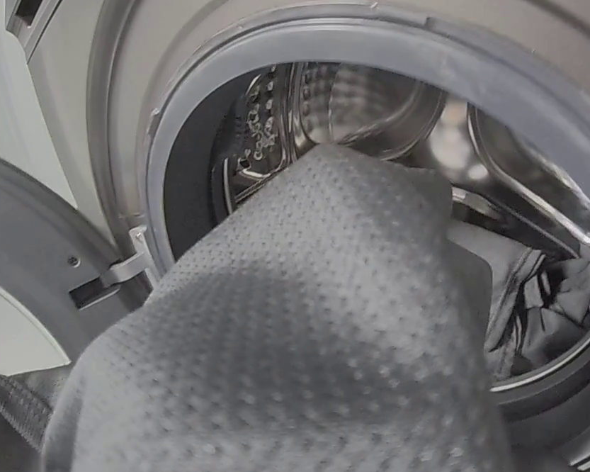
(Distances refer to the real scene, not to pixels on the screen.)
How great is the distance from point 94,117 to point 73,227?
90 millimetres

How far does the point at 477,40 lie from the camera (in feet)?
0.31

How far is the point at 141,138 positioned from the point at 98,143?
68mm

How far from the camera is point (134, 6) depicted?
18.1 cm

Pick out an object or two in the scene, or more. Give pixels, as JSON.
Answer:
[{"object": "cloth", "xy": [298, 397]}]

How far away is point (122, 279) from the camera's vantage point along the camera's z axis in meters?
0.31

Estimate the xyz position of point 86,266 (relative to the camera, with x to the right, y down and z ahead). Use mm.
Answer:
(-166, 32, 287)

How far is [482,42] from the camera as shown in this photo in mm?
94

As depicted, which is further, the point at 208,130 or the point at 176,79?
the point at 208,130

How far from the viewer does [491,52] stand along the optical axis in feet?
0.31

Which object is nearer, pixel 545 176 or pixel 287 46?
pixel 287 46

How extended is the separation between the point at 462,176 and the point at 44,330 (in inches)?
17.58

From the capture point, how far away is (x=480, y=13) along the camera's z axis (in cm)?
9.2

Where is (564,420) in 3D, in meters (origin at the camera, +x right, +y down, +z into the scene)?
(0.155, 0.124, 0.189)

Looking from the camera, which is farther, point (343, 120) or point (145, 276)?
point (343, 120)

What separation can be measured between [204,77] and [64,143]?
23.6 cm

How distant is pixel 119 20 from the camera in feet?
0.63

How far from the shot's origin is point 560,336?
0.992 feet
